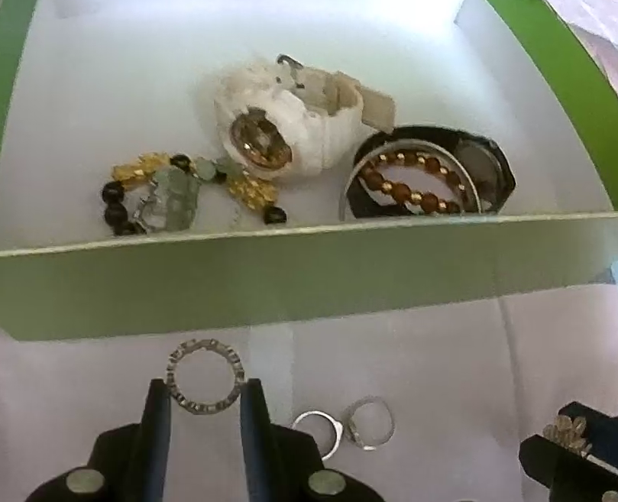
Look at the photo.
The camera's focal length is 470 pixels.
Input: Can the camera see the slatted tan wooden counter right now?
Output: Nope
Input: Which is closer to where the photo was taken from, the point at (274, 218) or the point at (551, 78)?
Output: point at (274, 218)
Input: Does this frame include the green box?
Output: Yep
